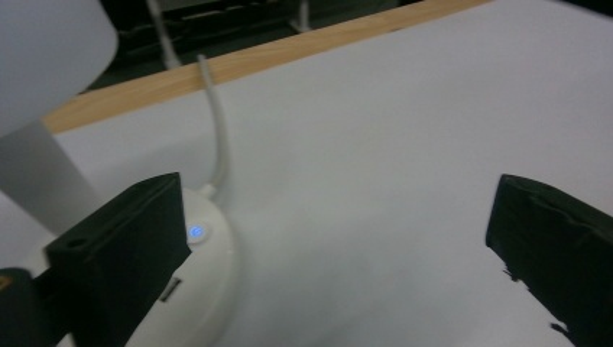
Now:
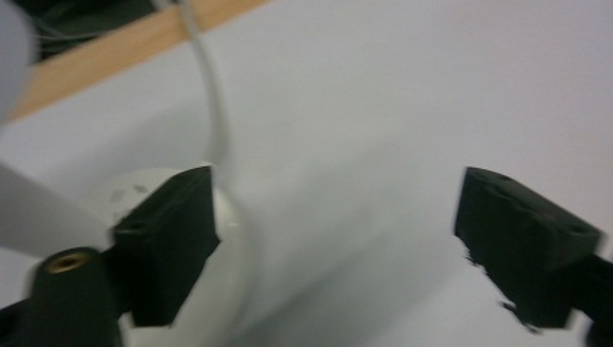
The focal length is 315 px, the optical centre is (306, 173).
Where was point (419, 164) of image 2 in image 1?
[402, 203]
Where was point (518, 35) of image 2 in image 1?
[485, 107]
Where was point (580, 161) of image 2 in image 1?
hidden
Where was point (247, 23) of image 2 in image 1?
[256, 81]
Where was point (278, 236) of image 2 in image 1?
[269, 258]
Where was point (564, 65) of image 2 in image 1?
[524, 133]
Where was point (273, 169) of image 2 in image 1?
[269, 200]
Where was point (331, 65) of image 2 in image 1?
[327, 118]
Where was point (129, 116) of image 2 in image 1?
[140, 146]
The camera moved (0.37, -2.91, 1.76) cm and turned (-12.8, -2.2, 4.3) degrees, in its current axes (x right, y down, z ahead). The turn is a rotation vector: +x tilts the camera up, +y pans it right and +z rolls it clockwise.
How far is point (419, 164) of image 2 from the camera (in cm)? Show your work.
In image 1: (402, 203)
Lens distortion: small
With the camera's turn undone = (402, 203) rotated by (12.8, 2.2, -4.3) degrees = (415, 124)
Shift in y = 124 − 164 = -40 px
Pixels from centre = 124 − 173 = -49 px
Depth = (focal length × move down − pixels from centre × move ahead) ÷ shift = (315 × (-2.91) − (-49) × 1.76) ÷ (-40) = (-916.65 − (-86.24)) ÷ (-40) = -830.41 ÷ (-40) = 20.8 cm
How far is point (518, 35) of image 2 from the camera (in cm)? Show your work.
In image 1: (485, 107)
Lens distortion: small
With the camera's turn undone = (485, 107) rotated by (12.8, 2.2, -4.3) degrees = (508, 10)
Shift in y = 10 − 35 = -25 px
Pixels from centre = 10 − 173 = -163 px
Depth = (focal length × move down − pixels from centre × move ahead) ÷ shift = (315 × (-2.91) − (-163) × 1.76) ÷ (-25) = (-916.65 − (-286.88)) ÷ (-25) = -629.77 ÷ (-25) = 25.2 cm
